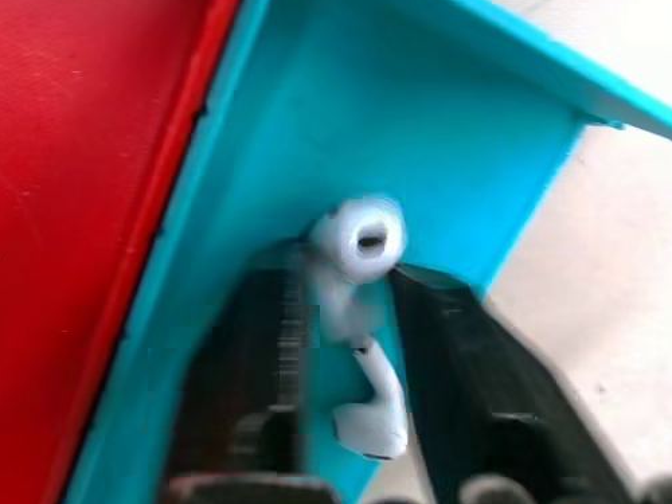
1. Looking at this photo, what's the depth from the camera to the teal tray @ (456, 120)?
10.0 cm
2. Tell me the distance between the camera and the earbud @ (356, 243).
8.9 cm
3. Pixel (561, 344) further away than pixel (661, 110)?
yes
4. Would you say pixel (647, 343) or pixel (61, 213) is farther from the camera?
pixel (647, 343)
